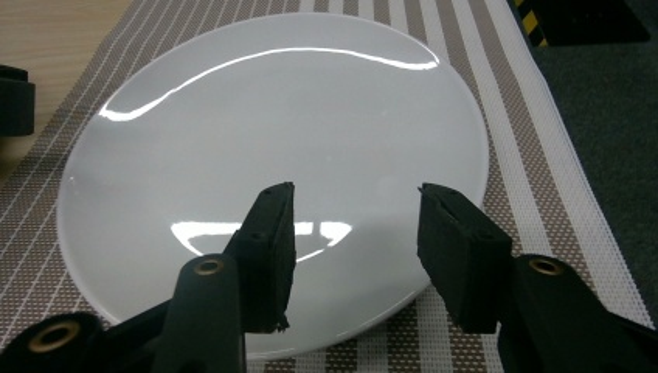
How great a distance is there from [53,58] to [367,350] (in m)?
0.304

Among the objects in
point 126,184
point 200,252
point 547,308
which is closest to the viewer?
point 547,308

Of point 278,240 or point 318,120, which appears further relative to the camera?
point 318,120

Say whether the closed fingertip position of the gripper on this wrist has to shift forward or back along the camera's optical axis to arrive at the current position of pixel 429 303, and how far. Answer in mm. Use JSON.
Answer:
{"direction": "forward", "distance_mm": 18}

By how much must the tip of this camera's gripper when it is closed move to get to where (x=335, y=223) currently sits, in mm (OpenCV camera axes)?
(-5, 10, 40)

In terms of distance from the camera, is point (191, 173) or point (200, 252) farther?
point (191, 173)

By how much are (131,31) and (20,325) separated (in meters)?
0.219

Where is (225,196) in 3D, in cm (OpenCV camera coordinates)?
(-5.1, 0.5, 16.7)

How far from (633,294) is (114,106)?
25.8cm

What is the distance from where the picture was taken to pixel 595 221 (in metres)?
0.142

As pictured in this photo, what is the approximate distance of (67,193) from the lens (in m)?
0.156

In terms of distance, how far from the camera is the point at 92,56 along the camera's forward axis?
0.251 metres

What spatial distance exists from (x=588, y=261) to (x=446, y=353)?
0.069 metres

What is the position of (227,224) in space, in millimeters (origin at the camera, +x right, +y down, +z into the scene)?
(-47, 18, 158)

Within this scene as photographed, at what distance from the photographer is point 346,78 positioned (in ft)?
0.679

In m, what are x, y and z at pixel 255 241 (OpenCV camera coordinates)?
(-0.015, 0.011, 0.069)

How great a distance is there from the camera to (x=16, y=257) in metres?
0.161

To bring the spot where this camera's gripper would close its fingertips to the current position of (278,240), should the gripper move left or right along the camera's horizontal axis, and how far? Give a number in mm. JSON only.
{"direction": "left", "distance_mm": 20}

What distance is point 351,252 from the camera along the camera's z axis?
0.466 ft

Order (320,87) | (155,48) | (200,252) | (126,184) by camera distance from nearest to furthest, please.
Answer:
1. (200,252)
2. (126,184)
3. (320,87)
4. (155,48)

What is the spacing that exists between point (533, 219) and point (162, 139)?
195 millimetres

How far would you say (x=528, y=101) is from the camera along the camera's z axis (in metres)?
0.182

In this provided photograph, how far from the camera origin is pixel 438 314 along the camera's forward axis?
0.419 feet

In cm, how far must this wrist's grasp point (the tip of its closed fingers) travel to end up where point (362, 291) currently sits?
3.6

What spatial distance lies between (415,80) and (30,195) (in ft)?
0.727

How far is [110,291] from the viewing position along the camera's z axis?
12.9 centimetres
